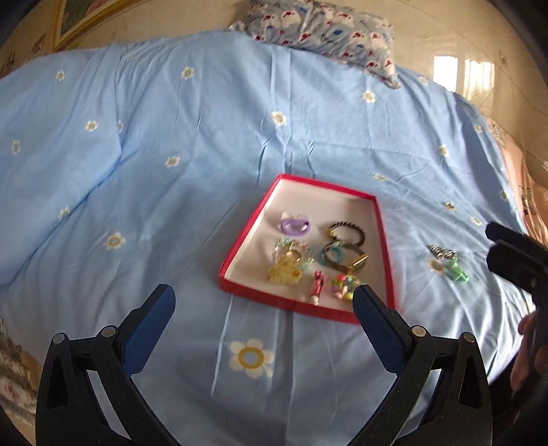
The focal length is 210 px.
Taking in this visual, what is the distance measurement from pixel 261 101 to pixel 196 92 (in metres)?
0.203

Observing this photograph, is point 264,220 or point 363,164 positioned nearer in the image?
point 264,220

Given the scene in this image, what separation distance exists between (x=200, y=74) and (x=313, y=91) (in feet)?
1.149

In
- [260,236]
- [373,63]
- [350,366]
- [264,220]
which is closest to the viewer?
[350,366]

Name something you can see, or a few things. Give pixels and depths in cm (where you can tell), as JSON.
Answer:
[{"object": "green trinket", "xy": [457, 273]}, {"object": "red tray", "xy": [240, 245], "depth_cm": 28.6}, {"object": "purple ring", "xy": [295, 225]}]

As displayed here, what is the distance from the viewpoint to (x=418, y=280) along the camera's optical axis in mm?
247

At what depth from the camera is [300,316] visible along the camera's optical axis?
0.224m

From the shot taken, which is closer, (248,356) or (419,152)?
(248,356)

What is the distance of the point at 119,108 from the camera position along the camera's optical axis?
540mm

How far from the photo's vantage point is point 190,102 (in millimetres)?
535

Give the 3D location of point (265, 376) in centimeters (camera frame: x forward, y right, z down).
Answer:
(16.8, 0.1, 14.7)

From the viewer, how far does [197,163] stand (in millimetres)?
545

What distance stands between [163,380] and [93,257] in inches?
10.58

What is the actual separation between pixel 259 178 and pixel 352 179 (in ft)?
0.751

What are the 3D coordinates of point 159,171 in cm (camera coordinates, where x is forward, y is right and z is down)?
(52.3, -29.2, -15.0)

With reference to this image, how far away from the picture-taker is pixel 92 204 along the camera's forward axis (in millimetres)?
414

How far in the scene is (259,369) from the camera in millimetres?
174

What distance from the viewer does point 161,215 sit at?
0.381 m
